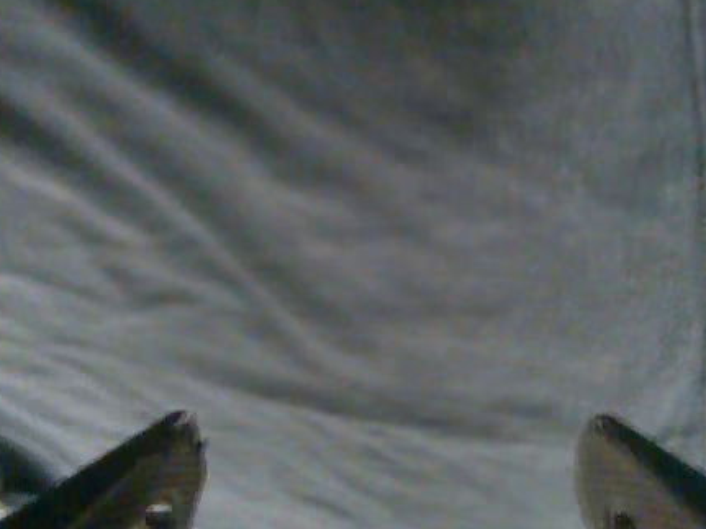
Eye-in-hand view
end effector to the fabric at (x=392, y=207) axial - 3.8 inches.
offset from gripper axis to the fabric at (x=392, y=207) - Right: 0.0 inches, up: 0.4 inches.
